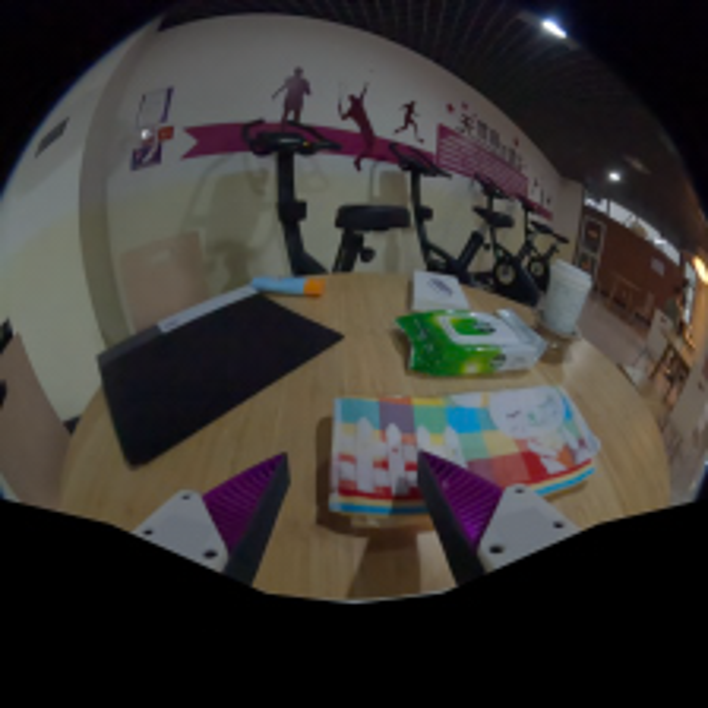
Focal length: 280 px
At what distance from the camera does point (320, 526) appear (centimetres)? Return JSON. -> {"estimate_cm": 17.2}
Tell which is farther away: point (355, 538) or point (545, 203). Return JSON. -> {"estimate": "point (545, 203)"}
What's the depth of point (396, 235) in this frame (centimetres)? Return JSON. -> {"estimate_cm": 236.1}
Need to know how much deeper point (396, 128) is than point (513, 339). In centimetres, please. Return JSON. -> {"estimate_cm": 138.0}
What's the range from the camera to point (393, 529) (centimetres)? Return JSON. -> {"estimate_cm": 17.2}
